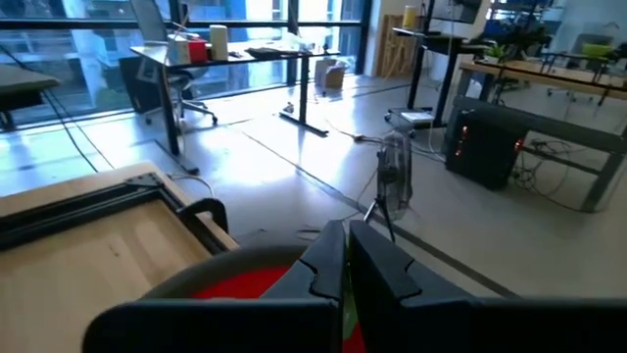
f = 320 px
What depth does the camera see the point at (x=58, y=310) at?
~0.41 m
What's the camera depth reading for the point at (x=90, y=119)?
~3.10 m
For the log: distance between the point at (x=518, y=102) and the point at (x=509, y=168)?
~0.88 m
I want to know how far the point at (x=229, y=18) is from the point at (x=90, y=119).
~1.80 m
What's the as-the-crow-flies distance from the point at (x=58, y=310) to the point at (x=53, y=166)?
~2.47 m
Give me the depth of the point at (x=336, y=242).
~0.08 m
